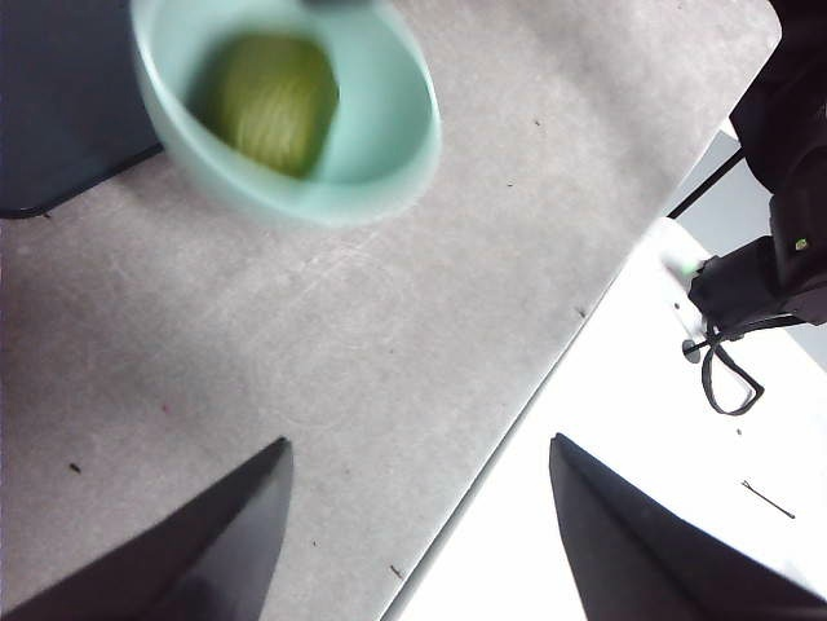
> Determine the displacement, expressed in the gripper frame, that brings the fingertips to the pale green bowl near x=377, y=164.
A. left 2.4 cm, then down 3.6 cm, then forward 20.3 cm B. left 2.4 cm, then up 3.6 cm, then forward 20.3 cm C. right 2.4 cm, then up 3.6 cm, then forward 20.3 cm D. right 2.4 cm, then down 3.6 cm, then forward 20.3 cm
B
